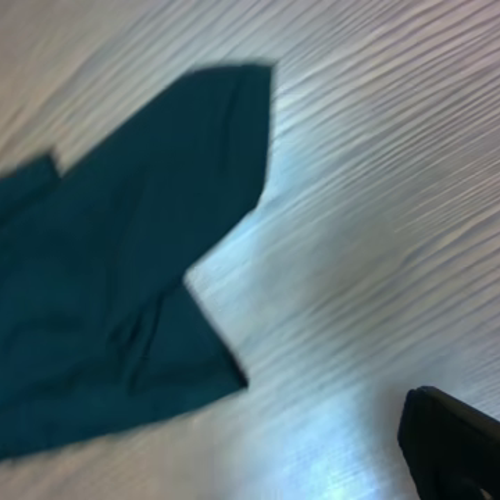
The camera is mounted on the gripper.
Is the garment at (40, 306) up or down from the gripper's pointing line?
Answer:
down
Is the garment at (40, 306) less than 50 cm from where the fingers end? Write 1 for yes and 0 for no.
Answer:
1
